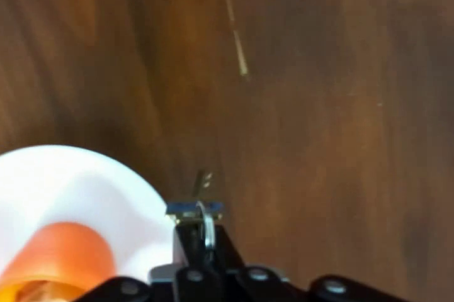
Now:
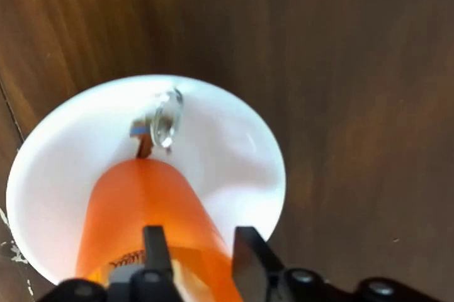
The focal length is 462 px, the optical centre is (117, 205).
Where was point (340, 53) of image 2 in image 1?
[223, 128]
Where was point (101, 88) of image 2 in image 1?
[10, 154]
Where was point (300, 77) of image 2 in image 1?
[193, 149]
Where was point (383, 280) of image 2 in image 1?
on the gripper
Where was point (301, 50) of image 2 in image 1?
[189, 126]
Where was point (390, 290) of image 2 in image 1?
on the gripper
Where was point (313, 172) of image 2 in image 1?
hidden
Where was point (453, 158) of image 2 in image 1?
[360, 221]
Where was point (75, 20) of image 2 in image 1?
out of view
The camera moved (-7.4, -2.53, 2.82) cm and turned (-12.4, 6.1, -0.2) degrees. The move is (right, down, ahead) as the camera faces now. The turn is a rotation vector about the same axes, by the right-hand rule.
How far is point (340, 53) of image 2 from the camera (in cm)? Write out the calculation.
Same point in image 1: (223, 128)
Lens distortion: small
Without the rotation = (223, 128) rotated by (12.4, -6.1, 0.2) degrees = (177, 22)
Shift in x = 177 - 340 = -163 px
Pixels from centre = 177 - 117 = 60 px
Depth = (focal length * move right - pixels from centre * move ahead) / shift = (462 * (-7.4) - 60 * 2.82) / (-163) = (-3418.8 - 169.2) / (-163) = -3588 / (-163) = 22.0 cm
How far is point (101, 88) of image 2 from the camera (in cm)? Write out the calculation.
Same point in image 1: (10, 154)
Lens distortion: small
Without the rotation = (10, 154) rotated by (12.4, -6.1, 0.2) degrees = (-50, 45)
Shift in x = -50 - 101 = -151 px
Pixels from centre = -50 - 117 = -167 px
Depth = (focal length * move right - pixels from centre * move ahead) / shift = (462 * (-7.4) - (-167) * 2.82) / (-151) = (-3418.8 - (-470.94)) / (-151) = -2947.86 / (-151) = 19.5 cm
